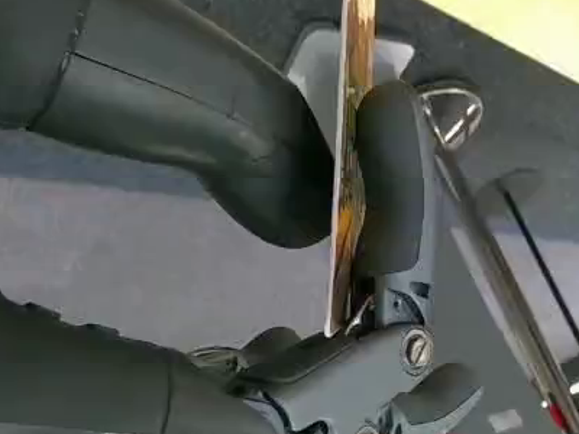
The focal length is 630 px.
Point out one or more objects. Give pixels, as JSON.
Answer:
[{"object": "card", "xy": [351, 94]}]

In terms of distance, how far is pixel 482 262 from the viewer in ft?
4.721

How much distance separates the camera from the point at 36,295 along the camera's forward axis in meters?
1.843

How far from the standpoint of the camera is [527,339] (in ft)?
4.331

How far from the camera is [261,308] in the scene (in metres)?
2.316

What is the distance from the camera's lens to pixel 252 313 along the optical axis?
2.323m

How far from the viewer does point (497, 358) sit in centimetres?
106.3
